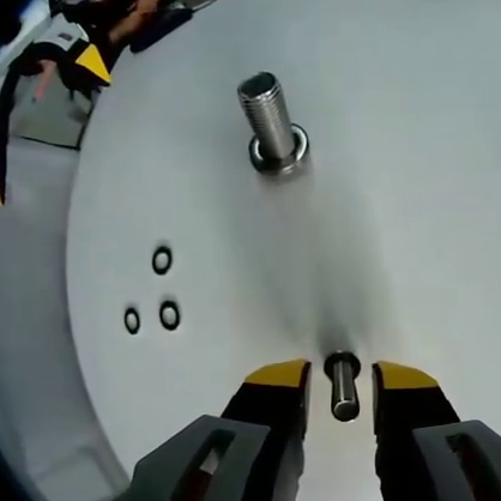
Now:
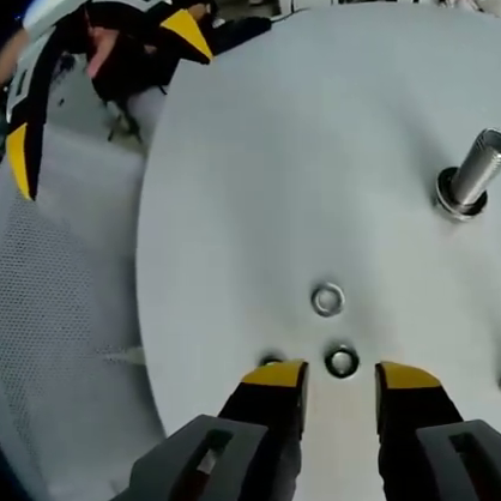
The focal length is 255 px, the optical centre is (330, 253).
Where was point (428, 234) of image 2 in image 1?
[250, 194]
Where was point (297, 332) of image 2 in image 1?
[145, 287]
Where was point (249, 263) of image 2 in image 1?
[123, 232]
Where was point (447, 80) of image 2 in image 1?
[331, 39]
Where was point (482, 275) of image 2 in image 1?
[304, 233]
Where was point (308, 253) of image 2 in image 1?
[156, 220]
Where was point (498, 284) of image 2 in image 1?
[325, 244]
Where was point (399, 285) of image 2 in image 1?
[216, 245]
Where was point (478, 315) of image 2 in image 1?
[296, 278]
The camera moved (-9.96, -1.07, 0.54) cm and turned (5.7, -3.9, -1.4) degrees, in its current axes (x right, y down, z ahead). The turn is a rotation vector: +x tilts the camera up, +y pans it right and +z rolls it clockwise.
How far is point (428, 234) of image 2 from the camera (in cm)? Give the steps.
Same point in image 1: (250, 194)
Lens distortion: too large to triangulate
Estimated depth: about 15.0 cm
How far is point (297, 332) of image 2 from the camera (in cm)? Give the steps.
Same point in image 1: (145, 287)
Lens distortion: too large to triangulate
Estimated depth: about 14.0 cm
